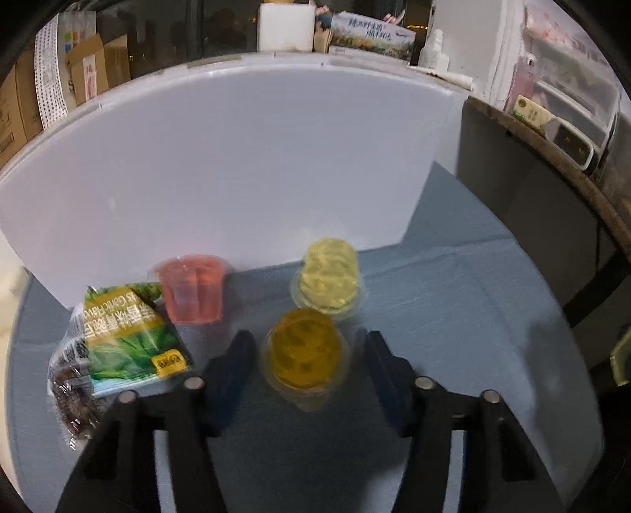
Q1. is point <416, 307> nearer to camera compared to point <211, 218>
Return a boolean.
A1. False

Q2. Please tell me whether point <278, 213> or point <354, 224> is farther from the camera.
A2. I think point <354, 224>.

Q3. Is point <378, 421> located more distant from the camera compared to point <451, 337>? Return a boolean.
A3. False

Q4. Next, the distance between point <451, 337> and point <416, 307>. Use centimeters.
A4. Around 3 centimetres, point to point.

